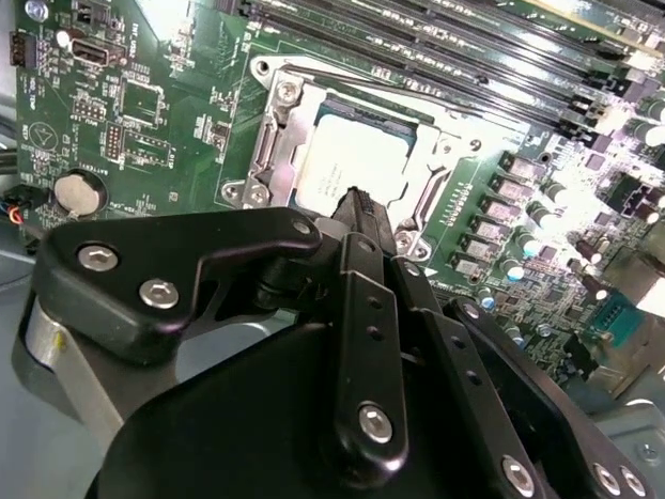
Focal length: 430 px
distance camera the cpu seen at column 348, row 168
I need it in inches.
Roughly 7.1 inches from the viewpoint.
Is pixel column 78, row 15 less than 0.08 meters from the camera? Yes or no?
No
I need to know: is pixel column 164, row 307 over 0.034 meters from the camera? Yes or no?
Yes
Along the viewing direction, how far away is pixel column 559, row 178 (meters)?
About 0.188 meters from the camera.
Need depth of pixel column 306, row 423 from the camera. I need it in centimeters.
Approximately 6.9 centimeters.
